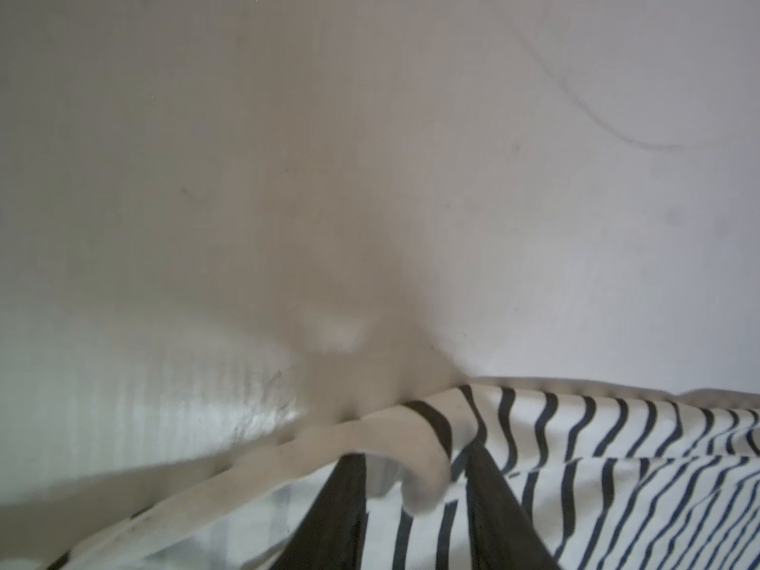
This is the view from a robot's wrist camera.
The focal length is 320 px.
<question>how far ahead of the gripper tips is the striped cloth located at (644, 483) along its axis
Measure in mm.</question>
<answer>Around 38 mm forward.</answer>
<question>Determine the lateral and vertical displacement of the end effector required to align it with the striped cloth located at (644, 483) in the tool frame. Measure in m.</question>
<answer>It's 0.116 m right and 0.067 m down.</answer>
